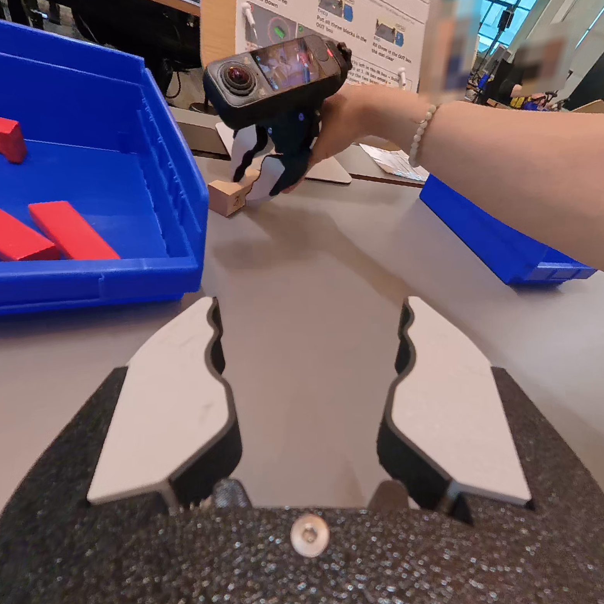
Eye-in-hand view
The depth of point <596, 187> exceeds that of point <449, 437> by 16 centimeters.
Of the two, point <102, 223> and point <178, 489>, the one nearest the camera is point <178, 489>.
The distance between the lens and point <237, 34> is 38 centimeters.
Between point <568, 144> and point <178, 489>, the distance is 32 centimeters.
Taking depth into account, point <102, 223> and point <596, 187> are 41 centimeters apart.
A straight line from point <174, 46> to point <449, 437> would be 185 centimeters long.
From where the picture was taken, point <568, 144> is about 23 centimeters away.
In this image, the depth of point <174, 46> is roughly 143 centimeters.
